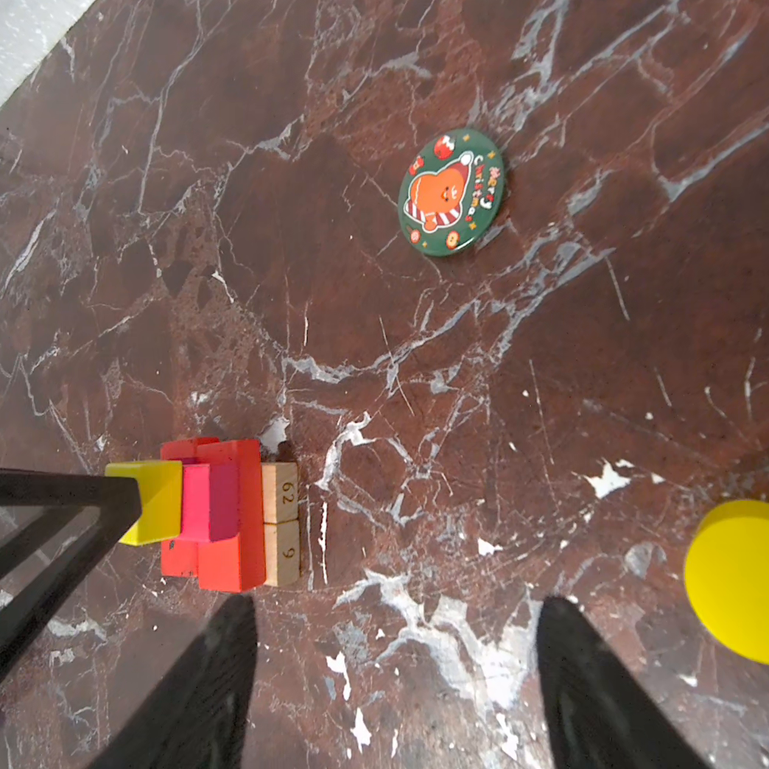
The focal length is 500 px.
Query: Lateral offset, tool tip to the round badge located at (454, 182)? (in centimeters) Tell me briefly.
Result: It's 2.9 centimeters right.
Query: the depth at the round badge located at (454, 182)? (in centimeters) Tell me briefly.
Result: Roughly 19.9 centimeters from the viewpoint.
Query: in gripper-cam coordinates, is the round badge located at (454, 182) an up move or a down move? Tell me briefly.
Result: It has to go up to point at the round badge located at (454, 182).
